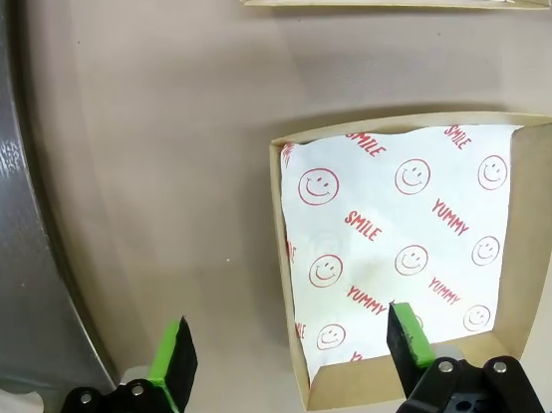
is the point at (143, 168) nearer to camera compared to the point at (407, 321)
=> no
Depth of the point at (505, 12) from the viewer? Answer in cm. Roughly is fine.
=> 13 cm
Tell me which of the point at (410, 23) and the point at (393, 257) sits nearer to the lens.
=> the point at (410, 23)
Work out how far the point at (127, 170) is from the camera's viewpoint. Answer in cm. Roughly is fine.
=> 16 cm
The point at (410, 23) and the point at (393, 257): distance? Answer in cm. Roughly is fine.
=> 11 cm
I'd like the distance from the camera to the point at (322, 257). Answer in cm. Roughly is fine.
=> 17 cm
